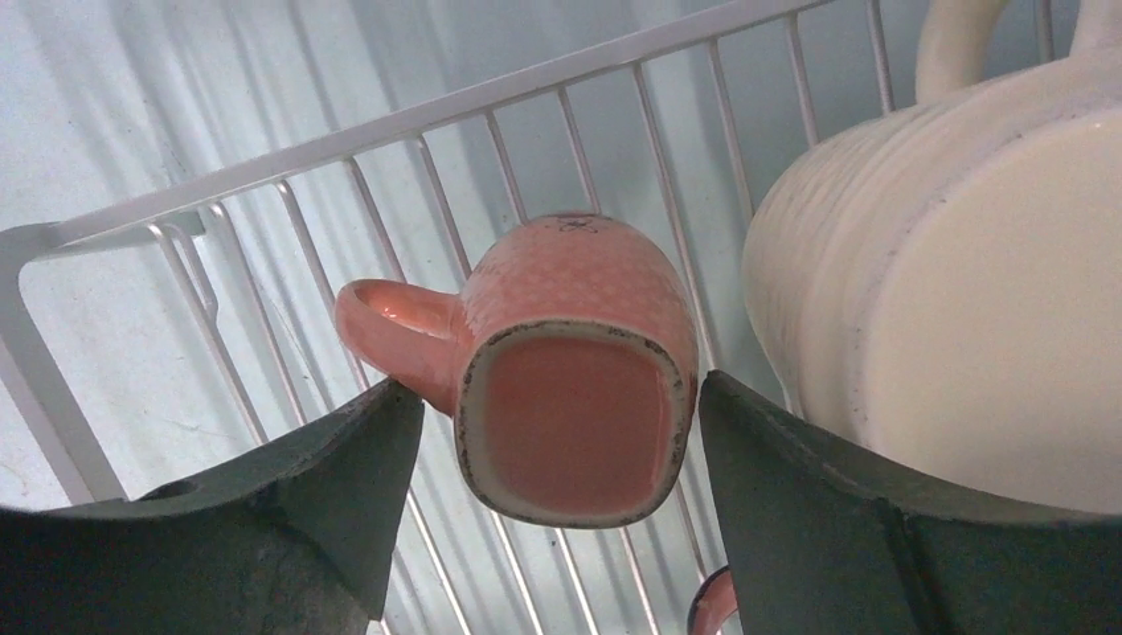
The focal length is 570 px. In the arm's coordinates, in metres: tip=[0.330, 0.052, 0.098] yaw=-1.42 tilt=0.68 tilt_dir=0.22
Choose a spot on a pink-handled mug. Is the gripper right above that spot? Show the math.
Pink-handled mug: pixel (551, 356)
Going straight down, the gripper lands at: (559, 382)
Gap right in the picture ≈ 0.001 m
Gap up in the picture ≈ 0.017 m
Picture right, in the arm's axes = (cos(yaw), sin(yaw)) = (cos(-1.42), sin(-1.42)) = (0.150, -0.989)
Picture up, in the arm's axes = (-sin(yaw), cos(yaw)) = (0.989, 0.150)
Move = gap right * picture right + gap up * picture up = 0.001 * (0.150, -0.989) + 0.017 * (0.989, 0.150) = (0.017, 0.002) m
Target = tip + move = (0.330, 0.052) + (0.017, 0.002) = (0.347, 0.054) m
Distance to move = sqrt(0.017^2 + 0.002^2) = 0.017 m
Lined up (within 0.02 m)? 0.017 < 0.02, so yes
